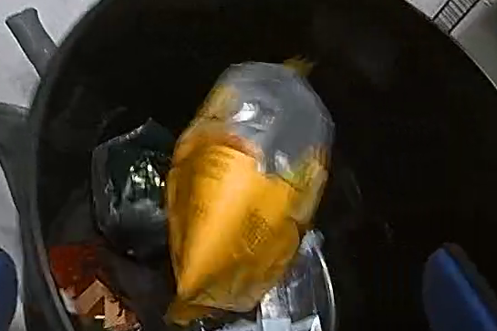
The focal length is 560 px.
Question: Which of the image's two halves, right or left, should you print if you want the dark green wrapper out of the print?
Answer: right

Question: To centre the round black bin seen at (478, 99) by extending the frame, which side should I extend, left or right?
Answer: right

